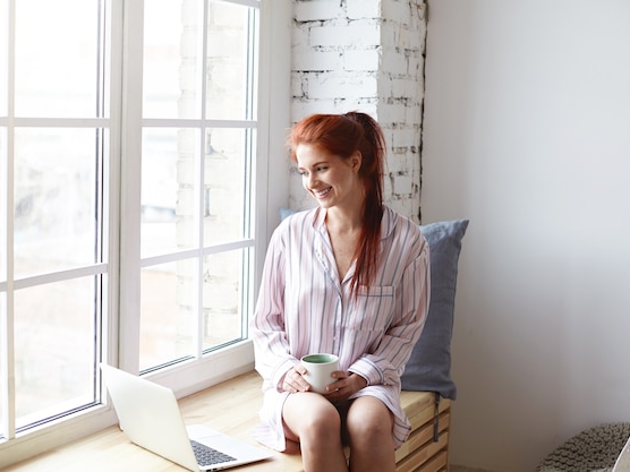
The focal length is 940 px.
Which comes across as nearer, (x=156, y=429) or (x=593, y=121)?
(x=156, y=429)

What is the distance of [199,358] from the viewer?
290cm

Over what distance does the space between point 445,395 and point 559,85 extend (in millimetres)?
1113

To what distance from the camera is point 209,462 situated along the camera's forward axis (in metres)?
2.28

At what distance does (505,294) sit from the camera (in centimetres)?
331

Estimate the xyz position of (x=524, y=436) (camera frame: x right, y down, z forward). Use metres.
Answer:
(0.74, 0.71, 3.33)

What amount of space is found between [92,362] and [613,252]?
1.73m

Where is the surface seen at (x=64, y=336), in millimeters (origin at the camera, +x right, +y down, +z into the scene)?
(-648, 260, 2418)

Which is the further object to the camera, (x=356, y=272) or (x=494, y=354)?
(x=494, y=354)

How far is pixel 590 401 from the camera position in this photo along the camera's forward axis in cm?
321

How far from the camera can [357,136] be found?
8.15ft

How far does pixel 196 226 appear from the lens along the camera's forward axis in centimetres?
284

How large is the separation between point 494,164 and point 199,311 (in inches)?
46.3

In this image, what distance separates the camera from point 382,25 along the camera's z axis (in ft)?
10.1

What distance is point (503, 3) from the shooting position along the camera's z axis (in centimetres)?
323

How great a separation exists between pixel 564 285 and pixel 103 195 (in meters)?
1.61

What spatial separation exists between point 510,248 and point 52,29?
1750mm

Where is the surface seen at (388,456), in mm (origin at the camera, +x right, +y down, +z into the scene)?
(177, 535, 2268)

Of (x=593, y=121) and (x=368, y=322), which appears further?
(x=593, y=121)

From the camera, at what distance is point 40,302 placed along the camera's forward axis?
232 centimetres

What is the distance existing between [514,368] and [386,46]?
47.7 inches
